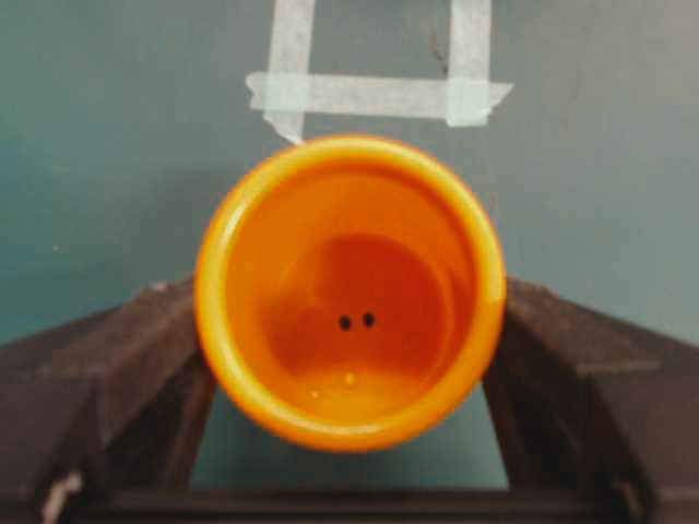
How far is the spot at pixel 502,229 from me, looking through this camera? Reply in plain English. The spot at pixel 502,229 sits about 0.190 m away.
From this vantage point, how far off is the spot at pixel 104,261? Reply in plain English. 0.193 m from the camera.
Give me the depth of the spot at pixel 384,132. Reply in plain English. That's 0.199 m.
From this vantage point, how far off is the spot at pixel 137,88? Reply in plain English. Close to 0.207 m.
